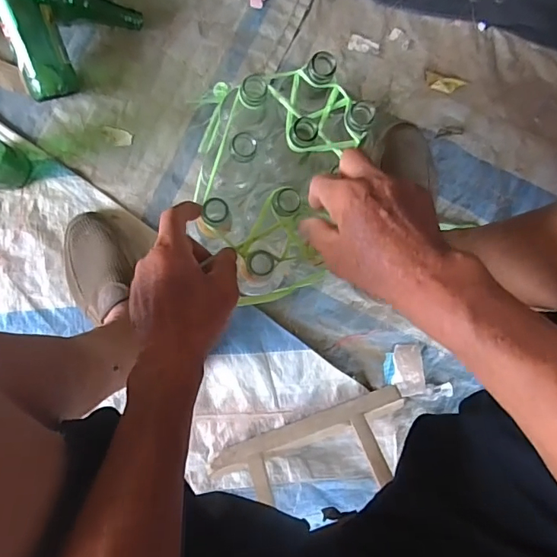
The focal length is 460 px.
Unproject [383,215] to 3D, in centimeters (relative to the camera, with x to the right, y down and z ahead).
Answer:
(7.6, -4.6, 33.4)

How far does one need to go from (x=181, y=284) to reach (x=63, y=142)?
0.48 meters

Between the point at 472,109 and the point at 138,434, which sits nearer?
the point at 138,434

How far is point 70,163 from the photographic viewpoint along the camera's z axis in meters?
0.70

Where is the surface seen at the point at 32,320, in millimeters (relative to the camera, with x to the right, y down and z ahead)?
(-366, 63, 686)

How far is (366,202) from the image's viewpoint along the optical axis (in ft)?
1.11

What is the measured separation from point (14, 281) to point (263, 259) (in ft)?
1.50

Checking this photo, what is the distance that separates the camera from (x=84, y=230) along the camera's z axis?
2.174 feet

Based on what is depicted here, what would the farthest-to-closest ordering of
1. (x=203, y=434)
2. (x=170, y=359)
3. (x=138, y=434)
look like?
(x=203, y=434) > (x=170, y=359) > (x=138, y=434)

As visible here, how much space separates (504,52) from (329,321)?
54.2 cm

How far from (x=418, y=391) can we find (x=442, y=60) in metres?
0.54

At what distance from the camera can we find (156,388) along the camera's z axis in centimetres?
31.5

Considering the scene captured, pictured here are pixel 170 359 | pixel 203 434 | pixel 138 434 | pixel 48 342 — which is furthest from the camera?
pixel 203 434

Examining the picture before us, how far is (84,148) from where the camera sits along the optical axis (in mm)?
708

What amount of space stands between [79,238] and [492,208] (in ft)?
2.10

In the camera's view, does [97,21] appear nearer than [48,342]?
No

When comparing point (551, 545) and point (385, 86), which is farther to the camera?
point (385, 86)

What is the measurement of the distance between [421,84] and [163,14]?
1.417 feet

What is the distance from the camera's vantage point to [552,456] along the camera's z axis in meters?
0.27

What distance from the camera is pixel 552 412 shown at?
25.8 cm

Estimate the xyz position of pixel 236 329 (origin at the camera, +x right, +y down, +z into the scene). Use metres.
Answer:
(-0.063, 0.076, 0.689)

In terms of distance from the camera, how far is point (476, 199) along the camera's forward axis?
74.2 centimetres

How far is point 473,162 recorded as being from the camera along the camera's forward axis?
739 millimetres
